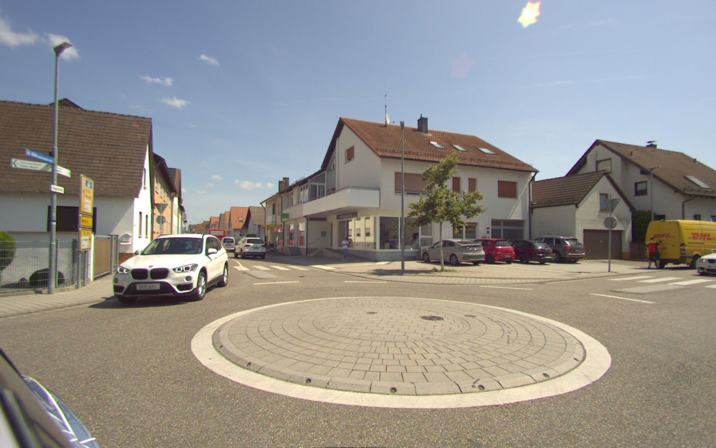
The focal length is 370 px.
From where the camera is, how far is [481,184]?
2715 centimetres

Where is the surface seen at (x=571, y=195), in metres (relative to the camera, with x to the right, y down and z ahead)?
(15.67, -1.92, 26.68)

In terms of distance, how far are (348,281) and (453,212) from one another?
5.78m

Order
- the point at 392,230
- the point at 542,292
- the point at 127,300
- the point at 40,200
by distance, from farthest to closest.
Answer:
the point at 392,230
the point at 40,200
the point at 542,292
the point at 127,300

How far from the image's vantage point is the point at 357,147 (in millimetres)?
27727

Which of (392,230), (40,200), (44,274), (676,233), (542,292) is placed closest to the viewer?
(542,292)

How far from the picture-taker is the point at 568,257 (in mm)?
23620

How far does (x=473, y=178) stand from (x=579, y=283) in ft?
48.2

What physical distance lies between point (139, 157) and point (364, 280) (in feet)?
45.0

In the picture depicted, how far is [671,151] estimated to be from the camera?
36.6 metres

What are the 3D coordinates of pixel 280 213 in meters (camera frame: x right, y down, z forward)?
(-8.02, -0.99, 41.85)

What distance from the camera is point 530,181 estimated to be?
28973 mm

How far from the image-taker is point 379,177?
24341 millimetres

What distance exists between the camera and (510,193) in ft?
93.2

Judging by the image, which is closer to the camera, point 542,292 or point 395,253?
point 542,292

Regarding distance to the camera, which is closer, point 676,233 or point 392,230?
point 676,233

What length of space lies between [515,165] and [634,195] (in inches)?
446

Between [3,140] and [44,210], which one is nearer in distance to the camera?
[44,210]

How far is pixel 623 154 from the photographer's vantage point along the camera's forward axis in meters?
30.9

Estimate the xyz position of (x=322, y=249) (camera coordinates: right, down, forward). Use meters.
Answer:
(-2.70, 2.39, 33.83)

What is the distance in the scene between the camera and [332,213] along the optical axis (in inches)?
1171

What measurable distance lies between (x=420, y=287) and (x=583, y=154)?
30.5 metres

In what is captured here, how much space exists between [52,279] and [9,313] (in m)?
2.70
